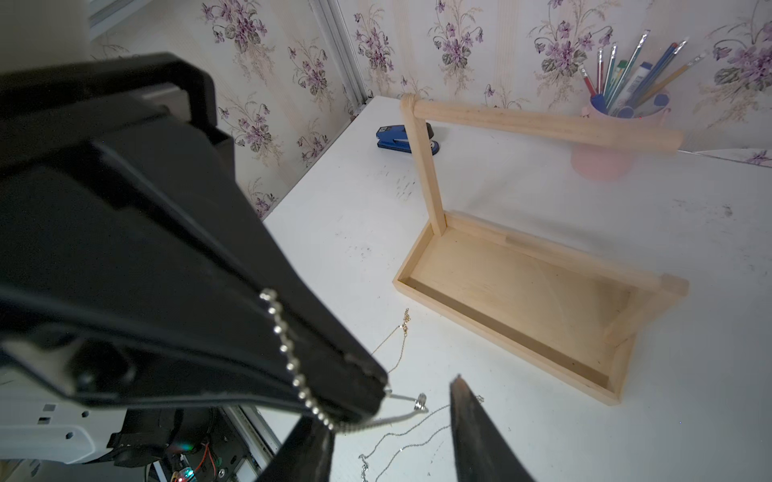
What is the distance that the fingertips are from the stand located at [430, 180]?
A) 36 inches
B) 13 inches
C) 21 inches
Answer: B
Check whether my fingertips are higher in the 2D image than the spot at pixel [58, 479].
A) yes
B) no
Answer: A
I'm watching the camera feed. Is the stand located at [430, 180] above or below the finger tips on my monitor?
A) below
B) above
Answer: B
